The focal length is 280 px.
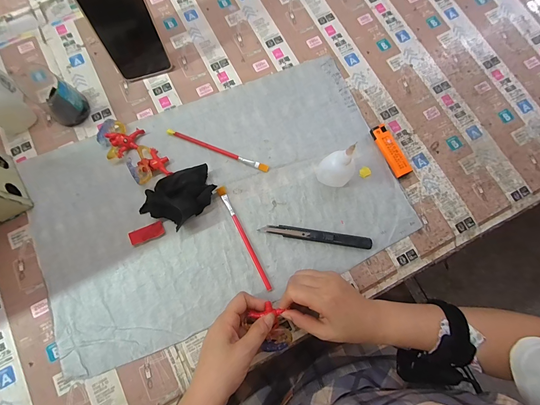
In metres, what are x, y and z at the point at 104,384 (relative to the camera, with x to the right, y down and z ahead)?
(-0.194, 0.214, 0.332)

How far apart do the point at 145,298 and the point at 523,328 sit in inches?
17.18

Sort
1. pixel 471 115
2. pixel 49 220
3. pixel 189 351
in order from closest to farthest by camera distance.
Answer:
pixel 189 351 → pixel 49 220 → pixel 471 115

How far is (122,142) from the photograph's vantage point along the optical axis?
0.388 meters

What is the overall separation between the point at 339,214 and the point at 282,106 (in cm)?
18.2

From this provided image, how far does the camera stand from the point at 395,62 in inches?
17.28

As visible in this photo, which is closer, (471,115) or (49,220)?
(49,220)

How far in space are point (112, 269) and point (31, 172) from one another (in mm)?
182

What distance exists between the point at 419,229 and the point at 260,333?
250 mm

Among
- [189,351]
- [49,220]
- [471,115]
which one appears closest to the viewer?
[189,351]

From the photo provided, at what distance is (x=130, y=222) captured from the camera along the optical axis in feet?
1.234

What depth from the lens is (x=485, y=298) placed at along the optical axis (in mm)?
1025

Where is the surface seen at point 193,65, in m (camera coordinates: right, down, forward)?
(-0.119, -0.214, 0.434)

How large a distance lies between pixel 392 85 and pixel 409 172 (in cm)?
14.5

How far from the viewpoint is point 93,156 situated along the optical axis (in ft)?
1.295

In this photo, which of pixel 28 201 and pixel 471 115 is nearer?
pixel 28 201

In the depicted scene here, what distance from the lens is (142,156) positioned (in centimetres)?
37.8

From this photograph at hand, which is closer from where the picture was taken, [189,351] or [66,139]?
[189,351]

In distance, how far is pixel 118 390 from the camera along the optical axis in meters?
0.331

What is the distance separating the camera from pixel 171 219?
371mm

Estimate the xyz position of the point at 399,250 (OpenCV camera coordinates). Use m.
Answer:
(0.173, 0.064, 0.375)

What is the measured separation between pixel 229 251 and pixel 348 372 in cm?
22.9

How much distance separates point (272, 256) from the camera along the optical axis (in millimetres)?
369
